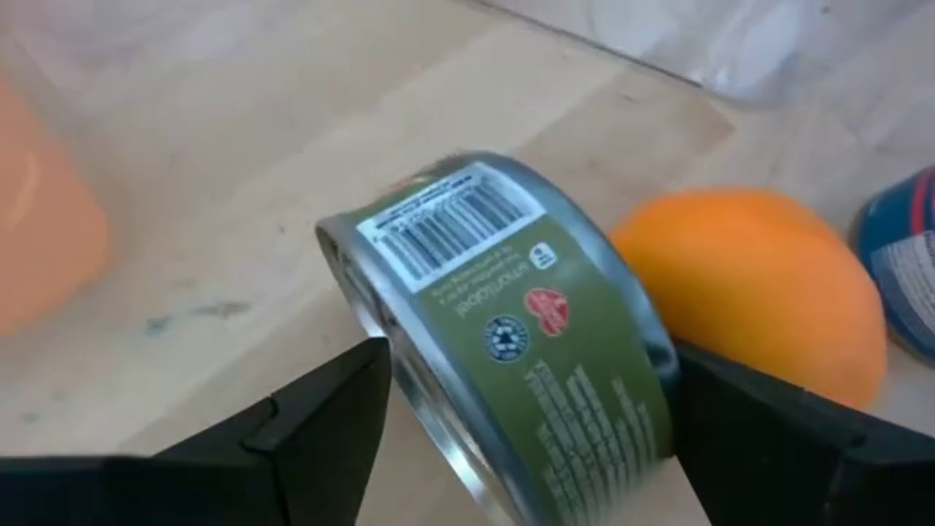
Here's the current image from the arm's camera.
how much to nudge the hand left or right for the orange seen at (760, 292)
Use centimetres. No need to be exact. It's 5 centimetres to the right.
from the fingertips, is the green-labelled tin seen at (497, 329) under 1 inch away no
